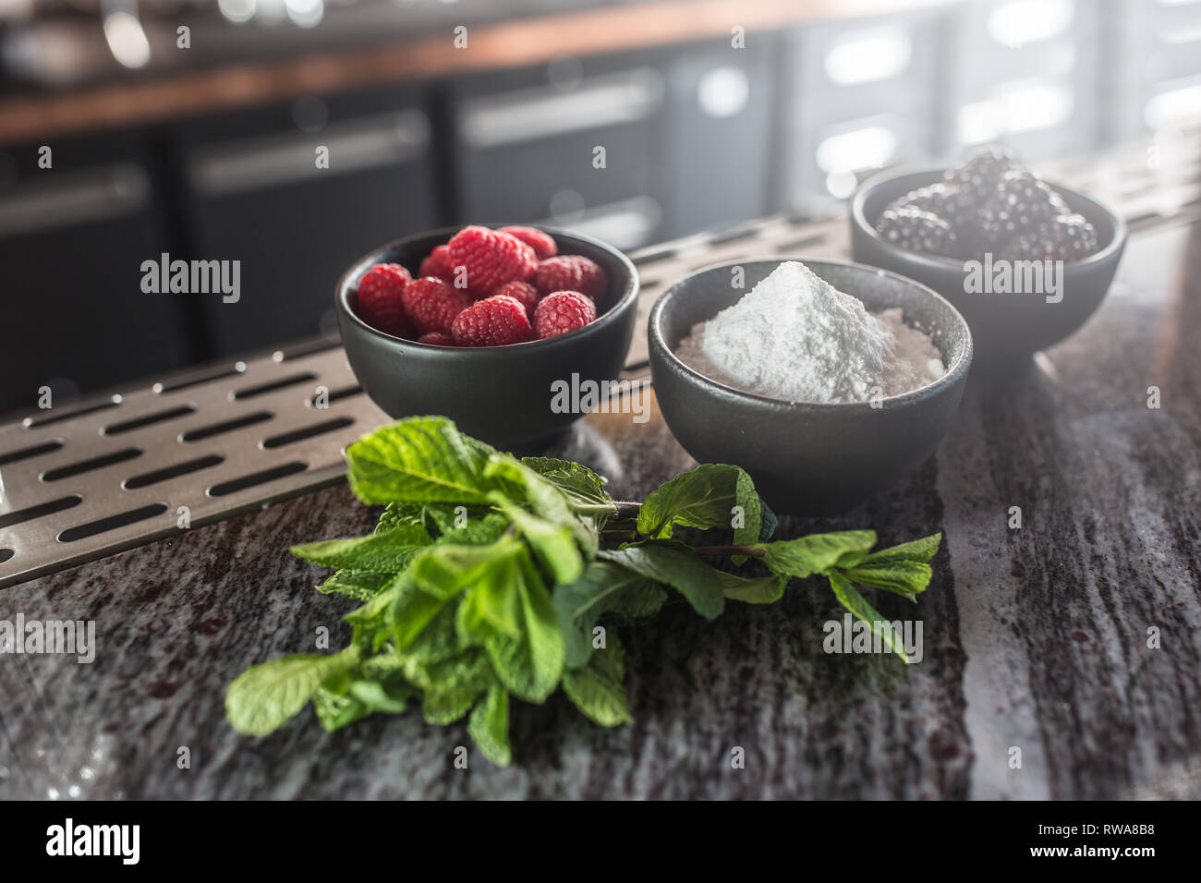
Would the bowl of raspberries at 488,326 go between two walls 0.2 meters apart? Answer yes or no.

Yes

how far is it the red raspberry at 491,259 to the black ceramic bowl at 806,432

0.126 meters

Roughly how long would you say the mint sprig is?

0.195 meters

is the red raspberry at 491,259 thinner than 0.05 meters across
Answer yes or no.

Yes

